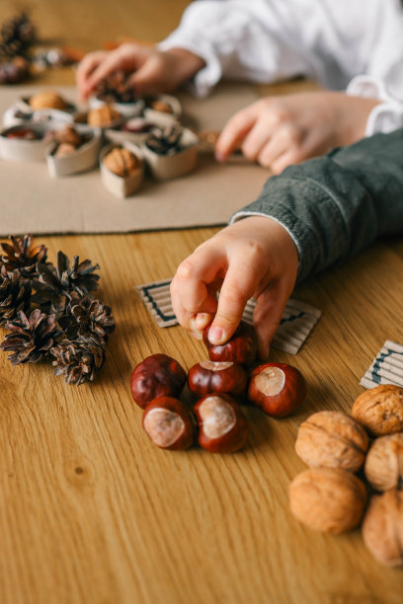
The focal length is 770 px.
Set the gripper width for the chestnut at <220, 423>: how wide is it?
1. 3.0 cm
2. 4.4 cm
1.
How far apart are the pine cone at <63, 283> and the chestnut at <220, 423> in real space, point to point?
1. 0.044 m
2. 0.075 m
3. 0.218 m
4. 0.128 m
4.
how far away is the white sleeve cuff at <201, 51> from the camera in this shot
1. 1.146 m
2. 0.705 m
2.
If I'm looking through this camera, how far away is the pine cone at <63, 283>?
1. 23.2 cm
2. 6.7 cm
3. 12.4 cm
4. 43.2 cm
4.
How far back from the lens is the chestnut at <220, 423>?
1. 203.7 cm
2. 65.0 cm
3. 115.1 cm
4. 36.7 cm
4.
